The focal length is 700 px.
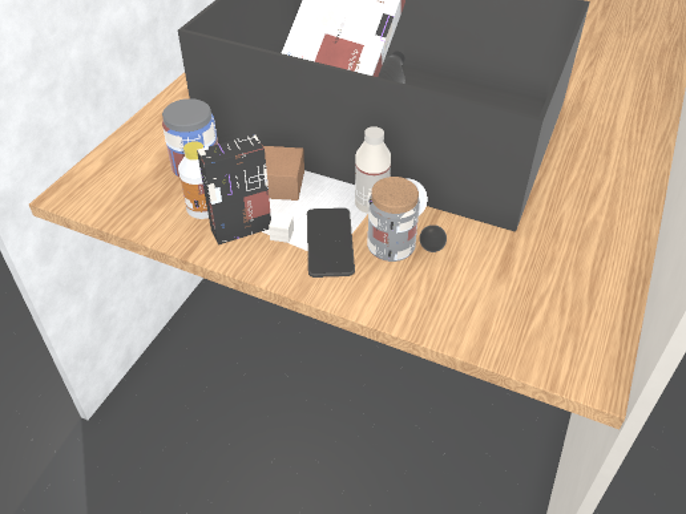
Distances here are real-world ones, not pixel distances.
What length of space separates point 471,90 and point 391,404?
0.794 meters

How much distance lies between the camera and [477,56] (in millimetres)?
1377

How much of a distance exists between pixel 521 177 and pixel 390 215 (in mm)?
215

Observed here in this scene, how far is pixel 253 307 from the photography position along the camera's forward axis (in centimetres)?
195.9

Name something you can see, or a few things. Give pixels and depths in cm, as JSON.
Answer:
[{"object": "bottle", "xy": [370, 165], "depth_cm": 108.3}, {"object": "phone", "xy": [330, 243], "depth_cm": 109.7}, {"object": "jar", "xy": [392, 218], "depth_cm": 100.9}, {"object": "ball", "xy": [432, 238], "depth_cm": 106.6}]

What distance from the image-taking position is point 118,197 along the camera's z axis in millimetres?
1183

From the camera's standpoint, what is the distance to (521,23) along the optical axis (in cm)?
129.2

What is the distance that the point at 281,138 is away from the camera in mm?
1203

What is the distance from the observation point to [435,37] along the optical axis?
1.388 metres

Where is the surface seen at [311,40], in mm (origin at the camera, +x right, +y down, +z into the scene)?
(-54, -376, 1201)

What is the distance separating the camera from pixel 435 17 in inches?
53.48

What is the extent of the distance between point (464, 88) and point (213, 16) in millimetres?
520

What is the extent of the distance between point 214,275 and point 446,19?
2.265ft

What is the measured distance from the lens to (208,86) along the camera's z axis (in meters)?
1.191

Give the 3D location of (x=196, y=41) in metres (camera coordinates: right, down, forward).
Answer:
(-0.238, -0.350, 1.133)
